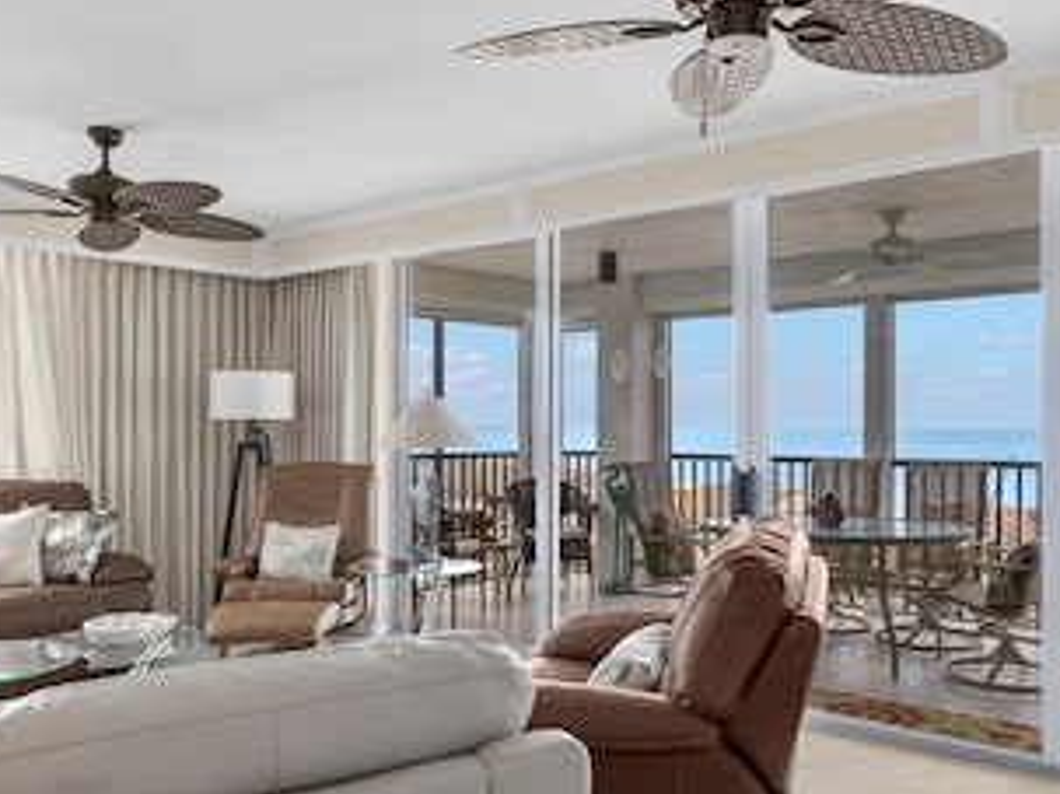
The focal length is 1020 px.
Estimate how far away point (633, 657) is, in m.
2.541
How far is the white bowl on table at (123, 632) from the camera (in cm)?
353.7
